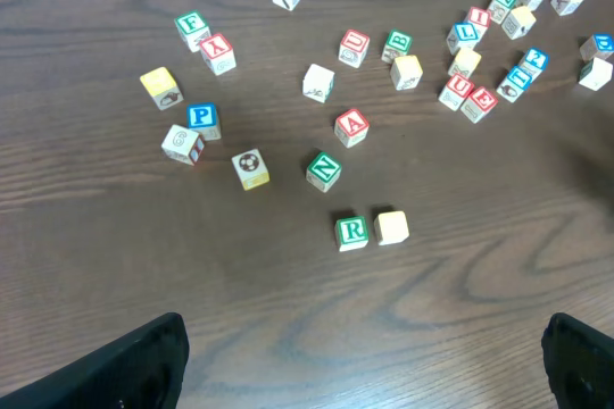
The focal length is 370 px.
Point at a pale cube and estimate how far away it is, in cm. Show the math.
Position in the image: (320, 77)
Edges: (310, 98), (325, 68)
Size in pixels = sqrt((325 - 310)^2 + (98 - 68)^2) = 34 px
Physical size ≈ 4.0 cm
Depth = focal length * physical size / size in pixels = 370 * 4.0 / 34 = 43.5 cm
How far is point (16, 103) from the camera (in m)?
0.41
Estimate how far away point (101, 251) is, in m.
0.38
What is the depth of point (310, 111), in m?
0.47
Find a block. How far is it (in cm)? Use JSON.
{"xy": [158, 81], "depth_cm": 41.5}
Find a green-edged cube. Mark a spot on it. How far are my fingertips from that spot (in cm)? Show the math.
Where the fingertips would meet: pixel (358, 335), depth ≈ 9.5 cm
Green-edged cube: pixel (398, 44), depth ≈ 48.5 cm
Ahead = object depth - fingertip depth = 48.5 - 9.5 = 39.0 cm
Right of the fingertips ≈ 4.9 cm
Down from the fingertips ≈ -24.4 cm
Straight-line distance = sqrt(ahead^2 + right^2 + down^2) = sqrt(39.0^2 + 4.9^2 + (-24.4)^2) = 46.3 cm
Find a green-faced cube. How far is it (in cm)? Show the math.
Position in the image: (325, 168)
Edges: (314, 184), (334, 159)
Size in pixels = sqrt((334 - 314)^2 + (184 - 159)^2) = 32 px
Physical size ≈ 3.6 cm
Depth = focal length * physical size / size in pixels = 370 * 3.6 / 32 = 41.6 cm
